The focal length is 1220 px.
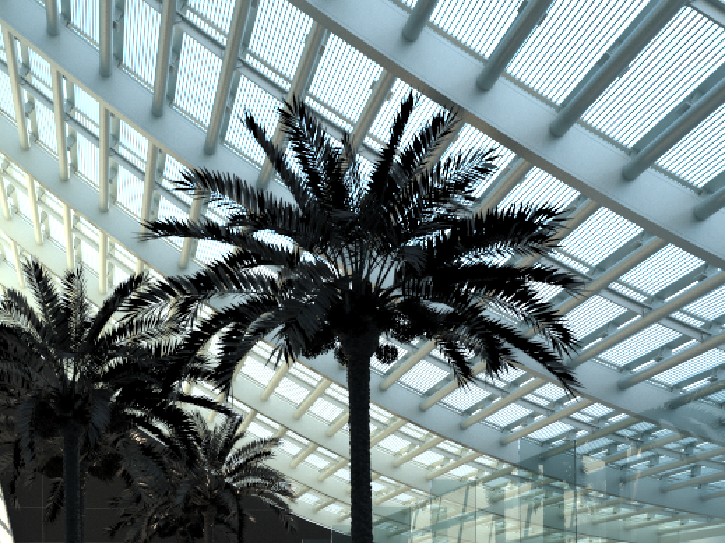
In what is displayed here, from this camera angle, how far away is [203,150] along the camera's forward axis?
20.0 m

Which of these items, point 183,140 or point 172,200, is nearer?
point 183,140

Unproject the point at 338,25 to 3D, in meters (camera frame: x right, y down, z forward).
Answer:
(-0.26, -2.55, 14.31)

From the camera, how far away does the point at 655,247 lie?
614 inches

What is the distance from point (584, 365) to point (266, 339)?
7.73 metres

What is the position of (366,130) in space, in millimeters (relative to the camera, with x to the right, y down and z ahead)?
(51, -1731, 16676)

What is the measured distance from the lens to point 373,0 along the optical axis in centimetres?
1445

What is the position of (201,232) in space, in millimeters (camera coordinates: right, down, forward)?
(-1710, -389, 13512)

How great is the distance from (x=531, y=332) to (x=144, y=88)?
7068mm

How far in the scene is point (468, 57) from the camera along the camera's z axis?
14514 mm

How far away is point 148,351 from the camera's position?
60.3 feet

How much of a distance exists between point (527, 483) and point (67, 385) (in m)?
10.5

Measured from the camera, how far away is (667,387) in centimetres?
2093

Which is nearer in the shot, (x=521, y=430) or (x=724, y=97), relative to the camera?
(x=724, y=97)

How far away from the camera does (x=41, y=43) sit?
1996cm

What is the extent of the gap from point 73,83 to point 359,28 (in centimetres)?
934

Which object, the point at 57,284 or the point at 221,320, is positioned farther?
the point at 57,284

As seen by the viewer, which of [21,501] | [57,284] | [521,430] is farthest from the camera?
[21,501]

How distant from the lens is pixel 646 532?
8.99 metres

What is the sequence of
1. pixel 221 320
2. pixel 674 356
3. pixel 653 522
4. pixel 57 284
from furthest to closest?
pixel 57 284 → pixel 674 356 → pixel 221 320 → pixel 653 522

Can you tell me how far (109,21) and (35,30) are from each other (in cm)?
212

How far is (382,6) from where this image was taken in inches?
569

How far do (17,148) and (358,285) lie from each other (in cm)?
1392
